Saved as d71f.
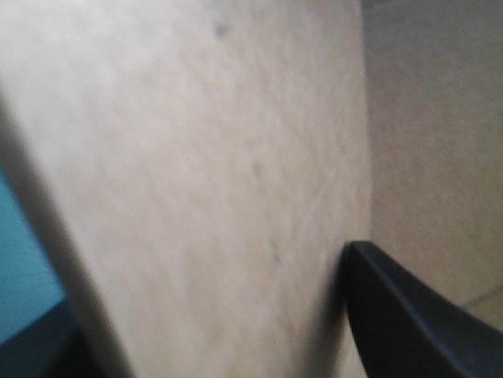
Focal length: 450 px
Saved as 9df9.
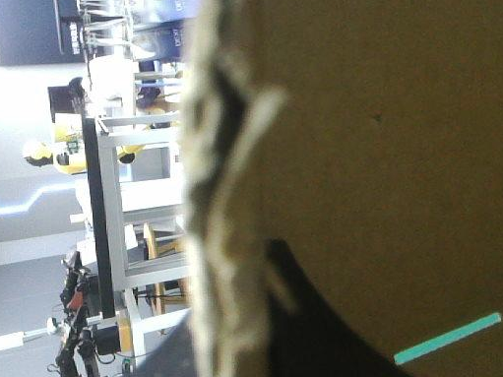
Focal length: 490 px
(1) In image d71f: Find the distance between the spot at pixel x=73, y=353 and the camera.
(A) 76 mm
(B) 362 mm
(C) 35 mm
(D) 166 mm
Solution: (A)
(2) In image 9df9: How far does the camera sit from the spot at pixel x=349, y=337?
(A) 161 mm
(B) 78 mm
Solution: (B)
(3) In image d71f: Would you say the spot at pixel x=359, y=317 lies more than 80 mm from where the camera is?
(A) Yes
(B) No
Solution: (A)
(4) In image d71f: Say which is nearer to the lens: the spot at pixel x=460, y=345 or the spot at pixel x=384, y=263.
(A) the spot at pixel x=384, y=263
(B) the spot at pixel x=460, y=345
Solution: (B)
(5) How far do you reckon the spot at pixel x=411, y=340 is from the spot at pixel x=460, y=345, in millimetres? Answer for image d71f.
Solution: 11 mm
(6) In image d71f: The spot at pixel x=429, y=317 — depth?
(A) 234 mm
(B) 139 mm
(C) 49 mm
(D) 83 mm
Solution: (D)
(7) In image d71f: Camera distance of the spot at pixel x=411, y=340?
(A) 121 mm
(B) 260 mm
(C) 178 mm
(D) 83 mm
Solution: (D)
